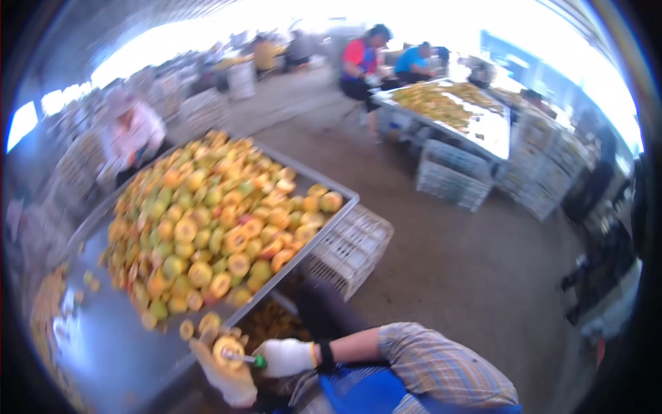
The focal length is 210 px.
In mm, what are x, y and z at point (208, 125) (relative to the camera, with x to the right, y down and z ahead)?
(-891, -612, 1363)

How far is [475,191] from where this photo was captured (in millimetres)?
1145

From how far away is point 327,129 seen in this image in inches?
85.89

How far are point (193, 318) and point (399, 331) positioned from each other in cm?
54.1

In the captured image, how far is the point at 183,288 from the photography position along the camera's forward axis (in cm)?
46.9

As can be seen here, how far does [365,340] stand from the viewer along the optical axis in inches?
13.13

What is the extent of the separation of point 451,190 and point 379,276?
0.774m

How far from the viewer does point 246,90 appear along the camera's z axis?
2.593m

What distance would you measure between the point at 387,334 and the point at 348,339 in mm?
75

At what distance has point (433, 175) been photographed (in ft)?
4.021

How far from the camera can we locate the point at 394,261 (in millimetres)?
1042

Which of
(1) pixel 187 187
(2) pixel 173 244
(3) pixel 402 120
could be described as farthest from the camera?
(3) pixel 402 120

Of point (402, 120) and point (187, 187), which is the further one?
point (402, 120)

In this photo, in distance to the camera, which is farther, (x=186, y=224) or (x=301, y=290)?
(x=301, y=290)

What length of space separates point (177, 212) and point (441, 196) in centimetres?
147.5

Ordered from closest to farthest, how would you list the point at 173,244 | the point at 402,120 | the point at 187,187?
the point at 173,244 < the point at 187,187 < the point at 402,120

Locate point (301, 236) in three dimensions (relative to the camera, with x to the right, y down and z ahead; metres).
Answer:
(-0.070, 0.093, 0.631)

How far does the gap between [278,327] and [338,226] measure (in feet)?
1.413

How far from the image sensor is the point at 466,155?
133.1 cm

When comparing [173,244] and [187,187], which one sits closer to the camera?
[173,244]

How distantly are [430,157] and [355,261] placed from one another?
1.114 m

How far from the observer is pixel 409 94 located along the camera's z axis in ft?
4.383

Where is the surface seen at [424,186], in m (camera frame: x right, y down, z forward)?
(0.692, -0.126, 1.343)
